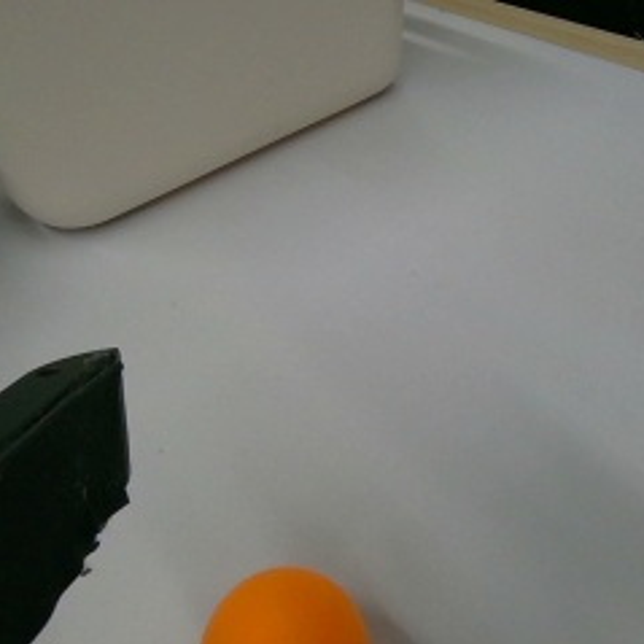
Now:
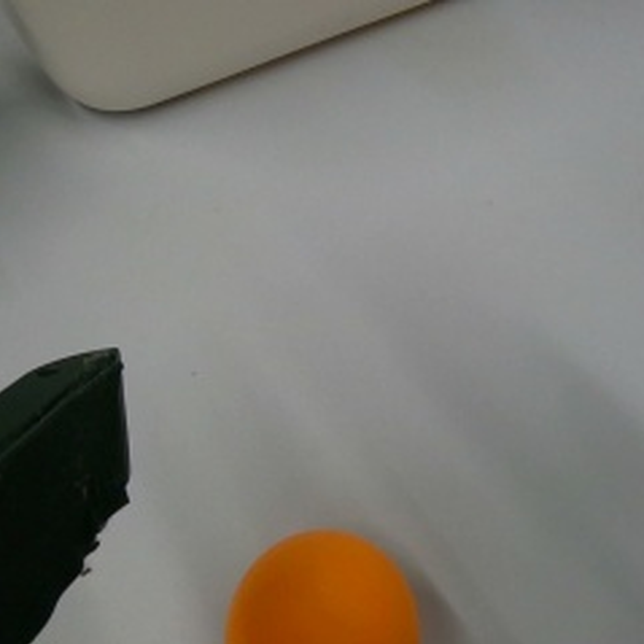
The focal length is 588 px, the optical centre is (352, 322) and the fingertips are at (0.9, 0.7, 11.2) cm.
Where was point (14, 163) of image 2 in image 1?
out of view
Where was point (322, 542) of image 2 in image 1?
[286, 577]
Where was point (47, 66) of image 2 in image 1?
[13, 194]
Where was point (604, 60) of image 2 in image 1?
[509, 146]
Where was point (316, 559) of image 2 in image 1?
[280, 590]
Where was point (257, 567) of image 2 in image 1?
[229, 600]
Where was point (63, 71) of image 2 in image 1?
[28, 197]
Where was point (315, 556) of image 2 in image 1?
[280, 588]
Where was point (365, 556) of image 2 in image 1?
[321, 583]
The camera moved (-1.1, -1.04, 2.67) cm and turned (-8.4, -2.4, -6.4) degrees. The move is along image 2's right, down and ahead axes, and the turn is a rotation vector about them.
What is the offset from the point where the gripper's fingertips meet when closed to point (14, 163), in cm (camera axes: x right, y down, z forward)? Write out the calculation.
Same point in image 1: out of view, so can't triangulate
Depth ≈ 24.8 cm
Right of the camera ≈ -14.4 cm
Down from the camera ≈ -6.8 cm
From the fingertips = (right, down, depth) - fingertips = (-14.4, -6.8, 24.8) - (0.9, 0.7, 11.2) = (-15.3, -7.5, 13.6) cm
Between the fingers? no
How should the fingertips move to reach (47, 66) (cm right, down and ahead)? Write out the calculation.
Same point in image 1: (13, 194)
Lens distortion: small
Corrected for the turn = (13, 194) rotated by (8.4, 2.4, 6.4) degrees = (51, 67)
Disparity in x = 51 - 47 = 4 px, too small to triangulate
Depth ≈ 24.3 cm
Right of the camera ≈ -12.7 cm
Down from the camera ≈ -10.7 cm
From the fingertips = (right, down, depth) - fingertips = (-12.7, -10.7, 24.3) - (0.9, 0.7, 11.2) = (-13.6, -11.4, 13.1) cm
Between the fingers? no
